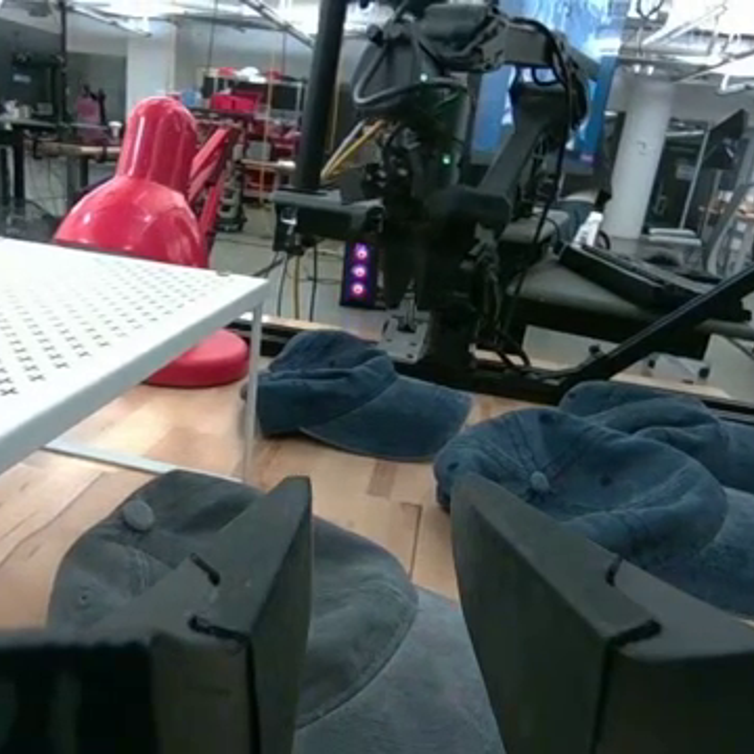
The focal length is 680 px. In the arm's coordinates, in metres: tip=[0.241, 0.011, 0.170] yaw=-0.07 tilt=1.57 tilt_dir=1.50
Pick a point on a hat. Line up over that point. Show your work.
Hat: pixel (355, 612)
Spot straight below the gripper: (354, 699)
Offset right in the image ~ 0.017 m
Offset up in the image ~ 0.143 m
Image right, in the arm's axes = (cos(yaw), sin(yaw)) = (cos(-0.07), sin(-0.07)) = (0.998, -0.070)
Image up, in the arm's axes = (-sin(yaw), cos(yaw)) = (0.070, 0.998)
Move = offset right * image right + offset up * image up = 0.017 * (0.998, -0.070) + 0.143 * (0.070, 0.998) = (0.027, 0.142) m
New position = tip + move = (0.241, 0.011) + (0.027, 0.142) = (0.268, 0.153) m
Length of the move = sqrt(0.027**2 + 0.142**2) = 0.145 m
Lined up before moving (within 0.02 m)? 0.145 >= 0.02, so no
